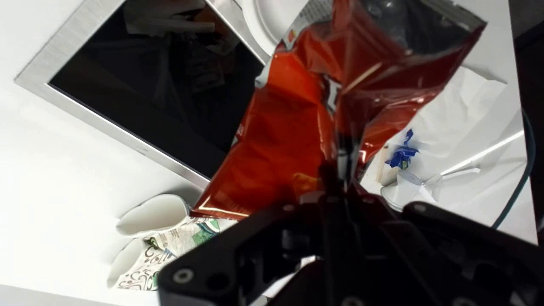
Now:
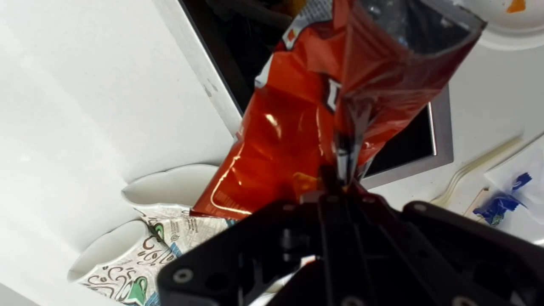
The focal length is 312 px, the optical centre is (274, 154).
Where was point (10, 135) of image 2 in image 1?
[27, 213]
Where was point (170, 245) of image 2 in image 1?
[164, 249]
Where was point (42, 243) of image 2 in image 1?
[82, 266]
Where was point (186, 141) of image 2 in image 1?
[144, 183]
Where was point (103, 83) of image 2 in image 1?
[70, 168]
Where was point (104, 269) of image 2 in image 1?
[127, 276]
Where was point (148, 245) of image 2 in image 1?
[148, 254]
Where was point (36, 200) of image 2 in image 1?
[64, 244]
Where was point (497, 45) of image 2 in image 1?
hidden
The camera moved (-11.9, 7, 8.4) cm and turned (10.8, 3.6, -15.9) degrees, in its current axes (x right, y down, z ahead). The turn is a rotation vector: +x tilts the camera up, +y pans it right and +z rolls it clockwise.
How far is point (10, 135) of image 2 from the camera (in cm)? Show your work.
Same point in image 1: (27, 213)
Lens distortion: small
Corrected for the turn = (27, 213) rotated by (-10.8, -3.6, 15.9) degrees = (-32, 200)
Disparity in y = 200 - 135 = 65 px
Pixels from centre = 200 - 154 = 46 px
Depth = (focal length * move down - pixels from centre * move ahead) / disparity = (312 * 7 - 46 * 8.4) / 65 = (2184 - 386.4) / 65 = 1797.6 / 65 = 27.7 cm
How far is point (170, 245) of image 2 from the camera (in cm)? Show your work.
Same point in image 1: (164, 249)
Lens distortion: small
Corrected for the turn = (164, 249) rotated by (-10.8, -3.6, 15.9) degrees = (100, 280)
Disparity in x = 100 - 170 = -70 px
Pixels from centre = 100 - 274 = -174 px
Depth = (focal length * move right - pixels from centre * move ahead) / disparity = (312 * (-11.9) - (-174) * 8.4) / (-70) = (-3712.8 - (-1461.6)) / (-70) = -2251.2 / (-70) = 32.2 cm
